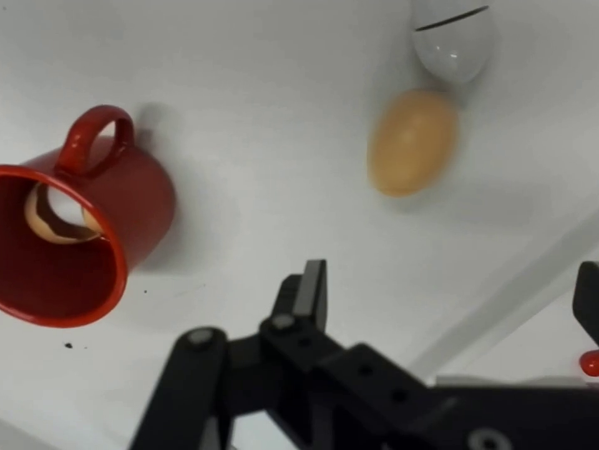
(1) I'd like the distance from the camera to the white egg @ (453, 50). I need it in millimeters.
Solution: 226 millimeters
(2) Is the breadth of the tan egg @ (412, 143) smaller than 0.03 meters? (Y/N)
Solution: N
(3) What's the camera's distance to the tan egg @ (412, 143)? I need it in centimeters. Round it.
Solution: 25 centimeters
